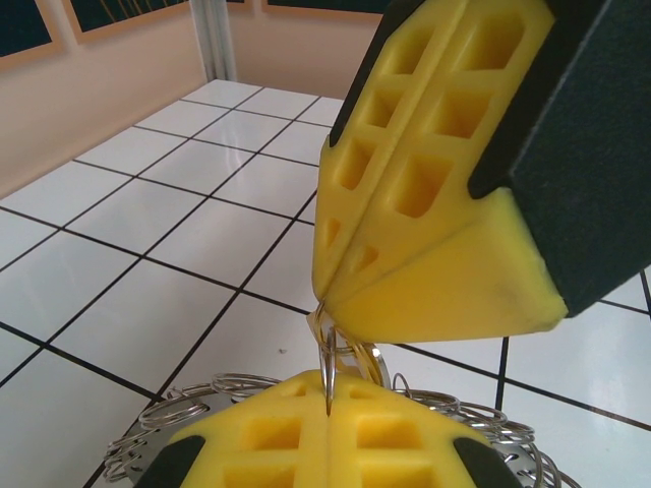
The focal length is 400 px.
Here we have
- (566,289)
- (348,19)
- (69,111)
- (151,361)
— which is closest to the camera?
(566,289)

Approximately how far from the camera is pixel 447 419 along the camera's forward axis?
0.07m

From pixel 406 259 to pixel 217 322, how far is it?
0.26 metres

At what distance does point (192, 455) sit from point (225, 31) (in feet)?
2.45

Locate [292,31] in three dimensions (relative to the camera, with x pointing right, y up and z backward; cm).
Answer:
(-5.0, 34.4, -63.9)

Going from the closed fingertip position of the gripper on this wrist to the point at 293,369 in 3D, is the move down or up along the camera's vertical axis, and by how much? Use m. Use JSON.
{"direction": "down", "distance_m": 0.048}

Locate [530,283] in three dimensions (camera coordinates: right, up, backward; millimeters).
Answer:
(31, -6, -60)

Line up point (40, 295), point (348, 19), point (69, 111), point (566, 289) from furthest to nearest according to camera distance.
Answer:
1. point (348, 19)
2. point (69, 111)
3. point (40, 295)
4. point (566, 289)

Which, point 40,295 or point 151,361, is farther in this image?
point 40,295

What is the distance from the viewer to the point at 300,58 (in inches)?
25.98

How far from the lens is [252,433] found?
0.07 m

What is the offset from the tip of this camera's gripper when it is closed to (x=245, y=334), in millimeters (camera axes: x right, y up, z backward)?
(-57, -30, -196)

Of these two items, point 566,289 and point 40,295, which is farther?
point 40,295

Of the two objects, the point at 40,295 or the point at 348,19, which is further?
the point at 348,19

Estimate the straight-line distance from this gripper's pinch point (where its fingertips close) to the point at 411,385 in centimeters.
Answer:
18.3

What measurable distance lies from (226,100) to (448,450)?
2.069 ft

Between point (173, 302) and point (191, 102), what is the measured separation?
0.40 m

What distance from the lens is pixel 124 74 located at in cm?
55.7

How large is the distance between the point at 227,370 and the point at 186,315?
0.199ft

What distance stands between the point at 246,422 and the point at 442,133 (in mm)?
61

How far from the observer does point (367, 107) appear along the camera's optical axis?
0.09 m

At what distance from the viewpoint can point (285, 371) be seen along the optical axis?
26.7cm

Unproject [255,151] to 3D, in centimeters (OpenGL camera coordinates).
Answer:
(-8.3, 11.5, -49.1)

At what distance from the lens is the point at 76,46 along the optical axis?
48.7 cm

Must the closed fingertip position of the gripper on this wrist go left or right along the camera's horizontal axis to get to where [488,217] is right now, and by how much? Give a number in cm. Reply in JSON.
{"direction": "right", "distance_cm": 2.1}

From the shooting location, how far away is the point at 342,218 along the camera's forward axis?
79 mm

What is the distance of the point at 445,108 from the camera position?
6.7 cm
